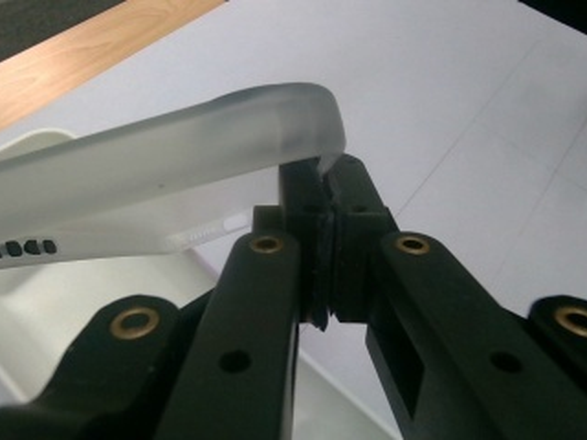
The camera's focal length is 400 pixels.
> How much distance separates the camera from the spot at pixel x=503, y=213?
13.9 inches
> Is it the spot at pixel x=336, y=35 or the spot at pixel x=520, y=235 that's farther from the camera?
the spot at pixel x=336, y=35
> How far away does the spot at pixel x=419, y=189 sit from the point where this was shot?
14.0 inches
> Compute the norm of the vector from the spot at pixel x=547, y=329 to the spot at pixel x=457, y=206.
12.2 inches
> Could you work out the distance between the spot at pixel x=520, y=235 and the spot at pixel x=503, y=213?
0.9 inches
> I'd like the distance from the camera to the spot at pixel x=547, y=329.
2.4 inches
